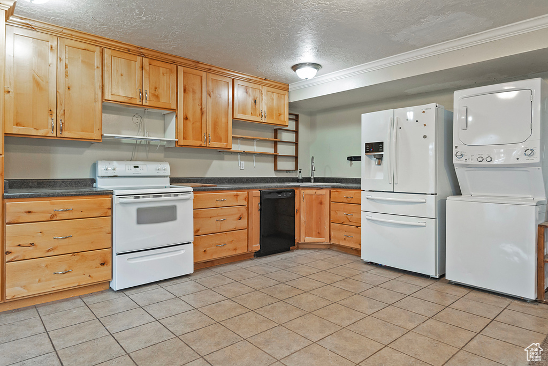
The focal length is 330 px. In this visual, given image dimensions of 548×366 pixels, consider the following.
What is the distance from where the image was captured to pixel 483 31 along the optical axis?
291cm

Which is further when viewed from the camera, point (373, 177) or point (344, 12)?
point (373, 177)

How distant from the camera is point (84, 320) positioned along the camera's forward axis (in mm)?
2312

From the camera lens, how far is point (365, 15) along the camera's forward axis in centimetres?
264

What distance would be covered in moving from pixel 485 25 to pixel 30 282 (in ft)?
13.7

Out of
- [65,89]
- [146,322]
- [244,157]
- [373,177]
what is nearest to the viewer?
[146,322]

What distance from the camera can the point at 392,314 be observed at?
2.43 meters

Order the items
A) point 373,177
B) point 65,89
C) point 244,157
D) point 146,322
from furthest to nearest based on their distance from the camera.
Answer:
point 244,157
point 373,177
point 65,89
point 146,322

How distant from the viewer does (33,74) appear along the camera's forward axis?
2740mm

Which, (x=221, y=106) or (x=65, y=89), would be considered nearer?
(x=65, y=89)

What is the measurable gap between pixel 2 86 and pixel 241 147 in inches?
105

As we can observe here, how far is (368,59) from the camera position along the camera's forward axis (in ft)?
12.0

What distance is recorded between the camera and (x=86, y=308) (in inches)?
99.5

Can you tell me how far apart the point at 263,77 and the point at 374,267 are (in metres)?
2.73

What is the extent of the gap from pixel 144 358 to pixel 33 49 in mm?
2591

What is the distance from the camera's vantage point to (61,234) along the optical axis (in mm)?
2615

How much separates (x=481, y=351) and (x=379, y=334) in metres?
0.56

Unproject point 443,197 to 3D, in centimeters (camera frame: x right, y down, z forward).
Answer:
(169, 14, 332)

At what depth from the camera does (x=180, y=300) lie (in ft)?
8.80

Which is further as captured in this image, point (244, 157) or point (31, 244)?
point (244, 157)

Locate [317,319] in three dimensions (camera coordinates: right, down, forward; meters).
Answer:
(0.31, 0.96, 2.36)

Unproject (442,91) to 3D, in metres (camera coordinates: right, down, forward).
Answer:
(2.04, -1.10, 4.02)

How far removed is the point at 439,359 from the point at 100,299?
2.47 metres
